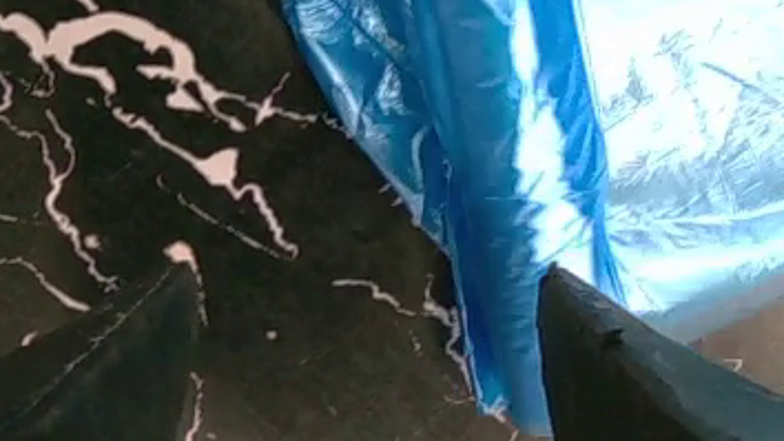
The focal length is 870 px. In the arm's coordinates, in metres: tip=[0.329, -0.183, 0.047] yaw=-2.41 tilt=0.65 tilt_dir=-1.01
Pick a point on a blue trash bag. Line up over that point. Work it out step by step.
Blue trash bag: at (703, 58)
Spot straight below the gripper: (341, 229)
Offset right in the image: about 0.077 m
Offset up in the image: about 0.037 m
Image right, in the arm's axes = (cos(yaw), sin(yaw)) = (cos(-2.41), sin(-2.41)) = (-0.744, -0.668)
Image up, in the arm's axes = (-sin(yaw), cos(yaw)) = (0.668, -0.744)
Move = offset right * image right + offset up * image up = 0.077 * (-0.744, -0.668) + 0.037 * (0.668, -0.744) = (-0.033, -0.079) m
New position = tip + move = (0.329, -0.183) + (-0.033, -0.079) = (0.296, -0.262) m
Length of the move = sqrt((-0.033)^2 + (-0.079)^2) = 0.086 m
Already lined up (within 0.02 m)? 0.086 >= 0.02, so no
